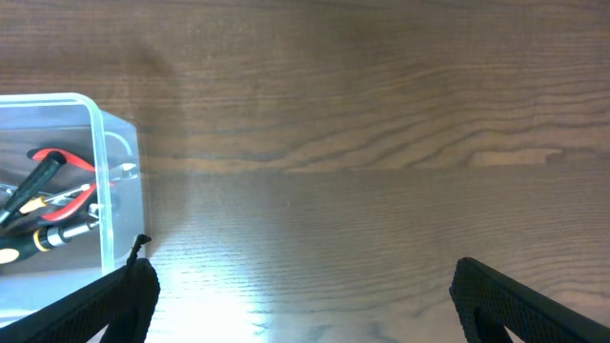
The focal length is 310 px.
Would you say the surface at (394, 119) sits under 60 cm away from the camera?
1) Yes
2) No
1

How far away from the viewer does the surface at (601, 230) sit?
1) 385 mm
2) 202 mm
1

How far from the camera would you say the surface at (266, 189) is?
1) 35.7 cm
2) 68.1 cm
1

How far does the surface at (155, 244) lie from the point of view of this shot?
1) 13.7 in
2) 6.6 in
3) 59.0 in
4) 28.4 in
1

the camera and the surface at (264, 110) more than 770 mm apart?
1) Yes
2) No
2

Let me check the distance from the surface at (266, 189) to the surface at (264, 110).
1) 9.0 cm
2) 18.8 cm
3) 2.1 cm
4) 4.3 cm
1

